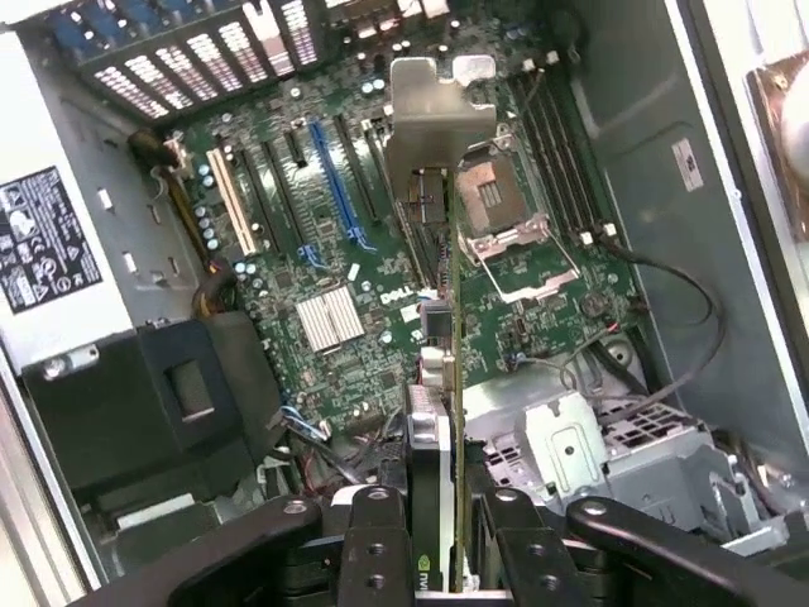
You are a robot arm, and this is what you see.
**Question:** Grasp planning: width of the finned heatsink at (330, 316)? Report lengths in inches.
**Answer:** About 1.7 inches.

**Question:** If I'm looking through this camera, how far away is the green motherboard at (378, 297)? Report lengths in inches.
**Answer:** 16.1 inches, roughly.

